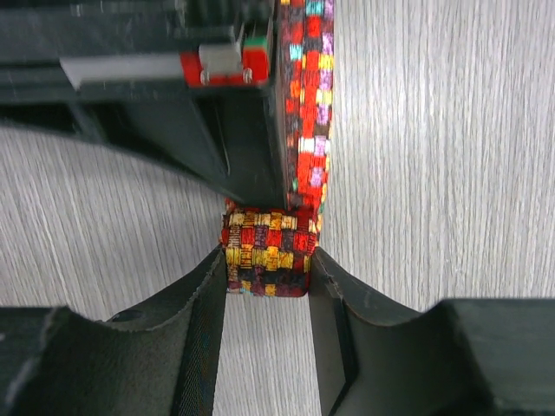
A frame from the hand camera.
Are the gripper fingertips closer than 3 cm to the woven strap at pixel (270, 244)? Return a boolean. true
